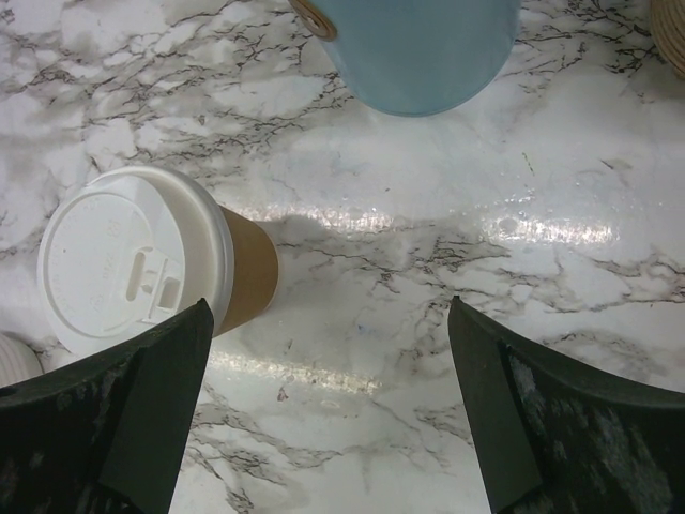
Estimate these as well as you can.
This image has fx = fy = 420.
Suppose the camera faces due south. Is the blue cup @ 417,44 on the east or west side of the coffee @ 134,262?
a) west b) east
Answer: a
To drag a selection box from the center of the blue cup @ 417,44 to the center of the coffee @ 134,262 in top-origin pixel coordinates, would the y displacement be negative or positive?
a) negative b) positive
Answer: b
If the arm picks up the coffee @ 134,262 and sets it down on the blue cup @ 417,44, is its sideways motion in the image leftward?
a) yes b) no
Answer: b
